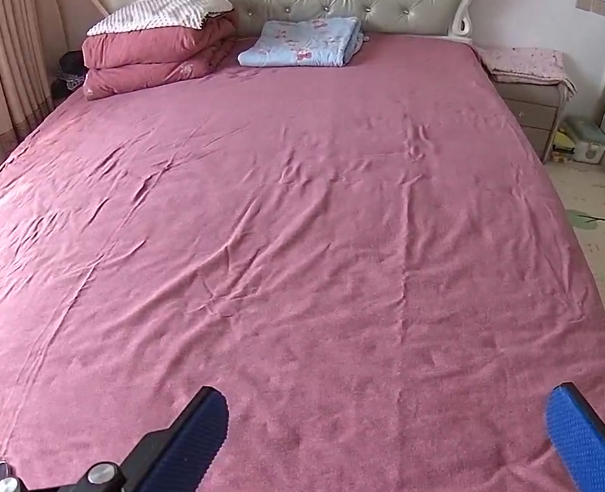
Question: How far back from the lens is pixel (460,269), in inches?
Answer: I'd estimate 25 in.

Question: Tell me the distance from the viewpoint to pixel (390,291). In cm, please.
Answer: Around 61 cm.

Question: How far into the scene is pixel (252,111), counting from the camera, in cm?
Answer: Somewhere near 117 cm.

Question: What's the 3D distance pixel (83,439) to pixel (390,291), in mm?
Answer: Straight line: 540 mm.

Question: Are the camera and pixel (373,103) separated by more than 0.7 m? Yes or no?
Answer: Yes.

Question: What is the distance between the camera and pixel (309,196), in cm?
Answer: Its depth is about 81 cm.

